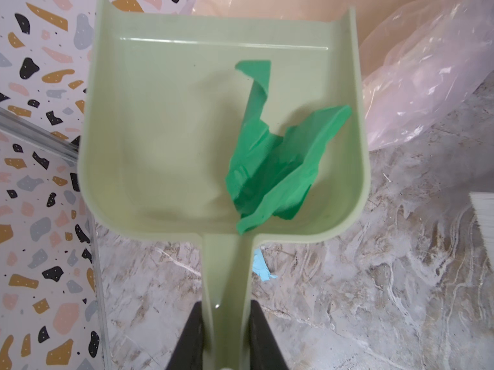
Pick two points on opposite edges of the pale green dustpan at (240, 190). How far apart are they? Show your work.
True span ≈ 11.4 cm
Endpoints: (79, 180), (367, 198)
Span in the image = √((367 − 79)² + (198 − 180)²) = 289 px
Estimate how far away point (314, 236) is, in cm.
8.4
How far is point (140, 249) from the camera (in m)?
0.489
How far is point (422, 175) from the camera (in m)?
0.359
